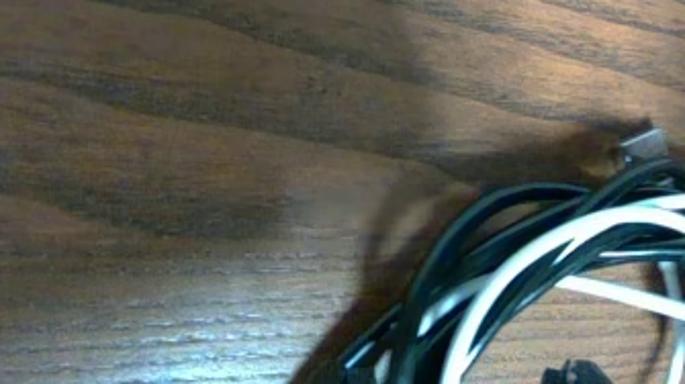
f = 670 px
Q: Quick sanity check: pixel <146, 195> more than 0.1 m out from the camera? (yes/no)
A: Yes.
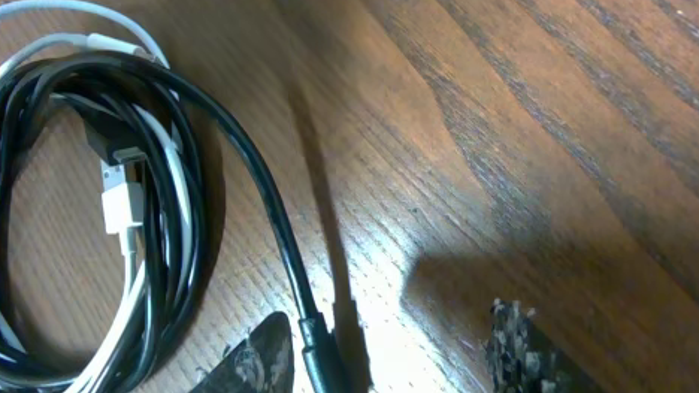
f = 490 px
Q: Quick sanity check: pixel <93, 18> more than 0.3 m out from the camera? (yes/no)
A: No.
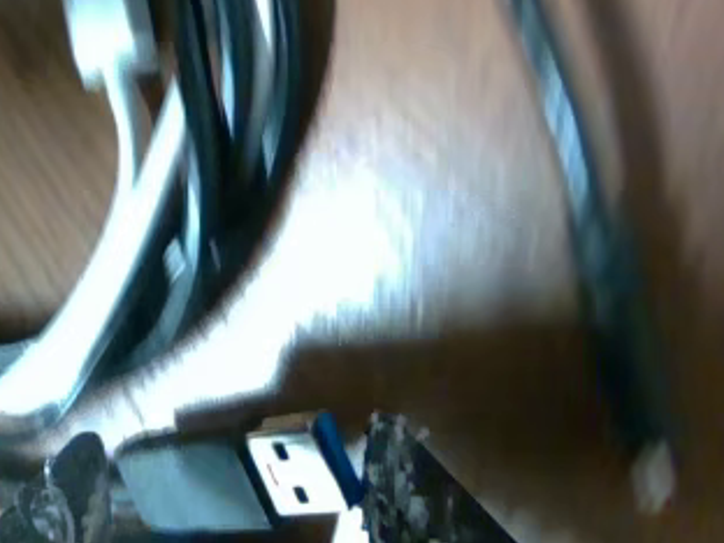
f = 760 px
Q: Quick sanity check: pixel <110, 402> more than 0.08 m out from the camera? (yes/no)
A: Yes.
